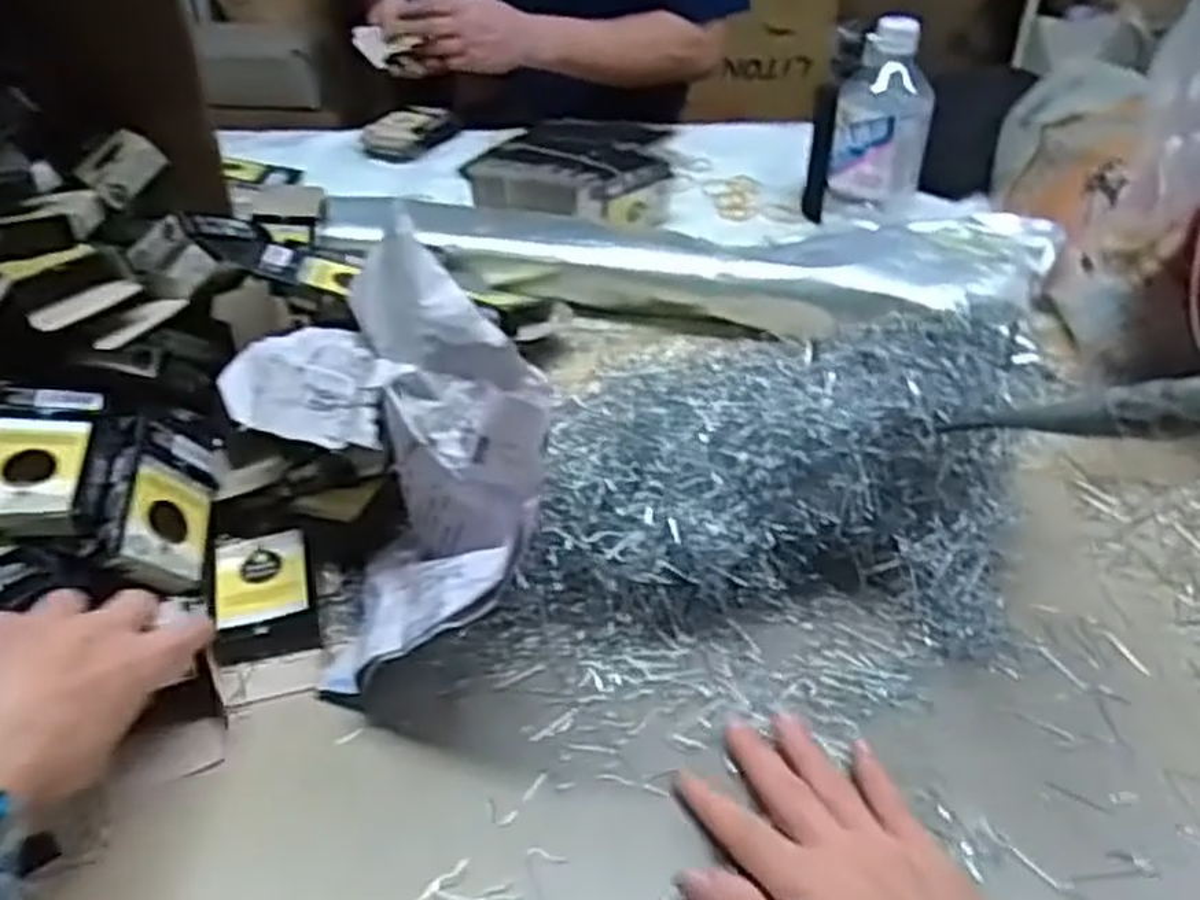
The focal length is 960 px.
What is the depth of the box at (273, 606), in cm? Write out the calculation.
Edges: (267, 534), (267, 659)
Physical span ≈ 6.6 cm
Span in pixels = 659 - 534 = 125 px
Depth = focal length × physical span / span in pixels = 960 × 6.6 / 125 = 50.7 cm
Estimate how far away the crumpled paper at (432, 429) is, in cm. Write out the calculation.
Edges: (400, 204), (334, 699)
Physical span ≈ 25.8 cm
Span in pixels = √((400 - 334)² + (699 - 204)²) = 499 px
Depth = focal length × physical span / span in pixels = 960 × 25.8 / 499 = 49.6 cm
